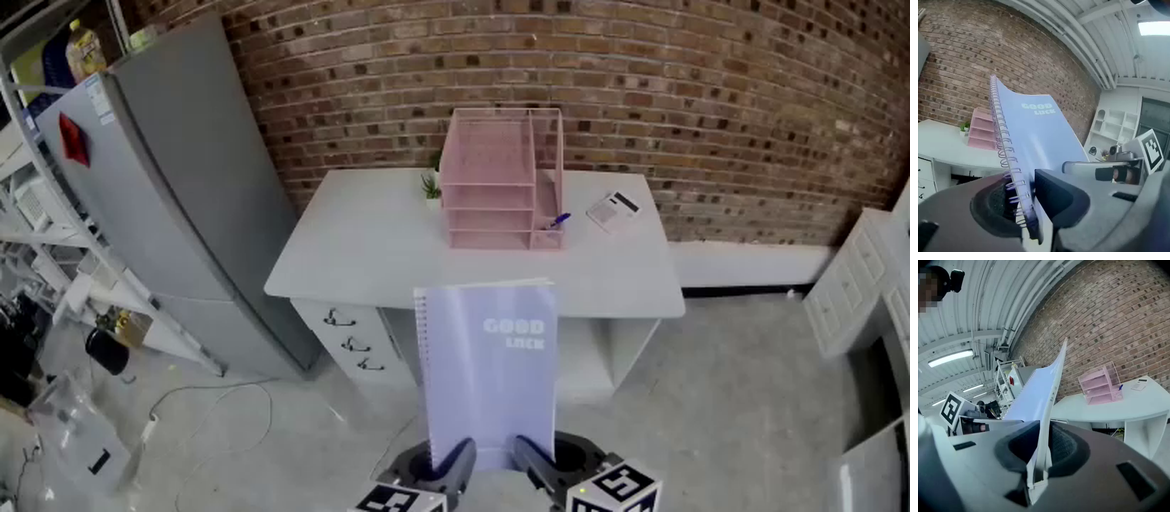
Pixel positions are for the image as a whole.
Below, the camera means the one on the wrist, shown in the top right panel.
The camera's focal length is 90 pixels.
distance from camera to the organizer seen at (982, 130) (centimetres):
57.3
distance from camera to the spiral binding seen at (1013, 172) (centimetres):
7.5
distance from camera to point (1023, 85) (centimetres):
105.5
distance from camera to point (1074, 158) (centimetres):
15.2
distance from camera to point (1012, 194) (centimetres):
7.1
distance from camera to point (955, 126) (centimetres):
67.9
